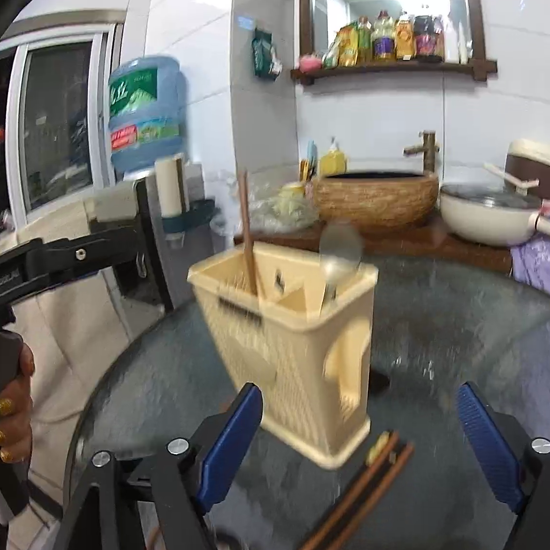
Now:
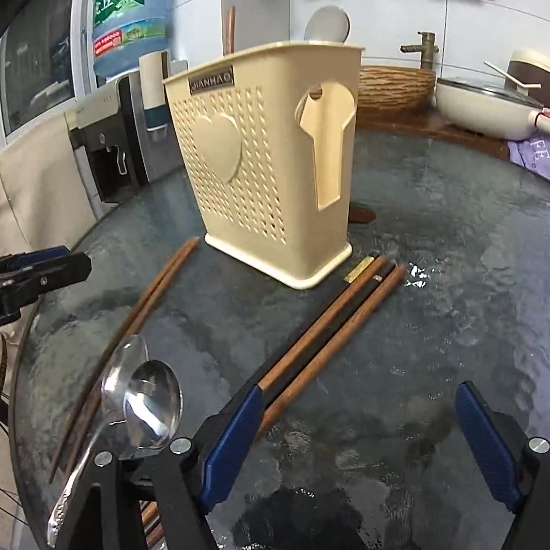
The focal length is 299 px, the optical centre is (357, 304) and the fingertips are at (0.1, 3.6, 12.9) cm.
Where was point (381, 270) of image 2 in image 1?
[395, 448]
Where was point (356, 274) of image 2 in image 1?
[375, 454]
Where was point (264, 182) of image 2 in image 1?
[297, 400]
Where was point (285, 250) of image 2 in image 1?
[316, 441]
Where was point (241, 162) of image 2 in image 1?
[276, 381]
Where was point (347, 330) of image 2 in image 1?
[368, 506]
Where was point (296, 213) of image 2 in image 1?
[325, 425]
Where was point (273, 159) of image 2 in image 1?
[304, 390]
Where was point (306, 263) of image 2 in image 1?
[333, 449]
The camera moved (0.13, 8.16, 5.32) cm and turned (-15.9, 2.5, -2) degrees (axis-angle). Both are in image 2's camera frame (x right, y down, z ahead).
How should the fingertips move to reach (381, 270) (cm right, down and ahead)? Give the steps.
Match in image 1: (395, 448)
Lens distortion: too large to triangulate
Estimated depth ≈ 21.4 cm
Right of the camera = (x - centre x) * depth / focal length = (381 - 357) * 21.4 / 299 = 1.7 cm
Down from the camera = (y - centre y) * depth / focal length = (270 - 304) * 21.4 / 299 = -2.4 cm
From the fingertips = (right, down, depth) - fingertips = (1.7, -2.4, 21.4) - (0.1, 3.6, 12.9) = (1.6, -6.0, 8.5) cm
Is that point where the fingertips would close? no
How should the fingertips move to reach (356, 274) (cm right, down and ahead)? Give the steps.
Match in image 1: (375, 454)
Lens distortion: too large to triangulate
Estimated depth ≈ 21.1 cm
Right of the camera = (x - centre x) * depth / focal length = (356 - 357) * 21.1 / 299 = -0.1 cm
Down from the camera = (y - centre y) * depth / focal length = (274 - 304) * 21.1 / 299 = -2.1 cm
From the fingertips = (right, down, depth) - fingertips = (-0.1, -2.1, 21.1) - (0.1, 3.6, 12.9) = (-0.2, -5.7, 8.2) cm
Is that point where the fingertips would close? no
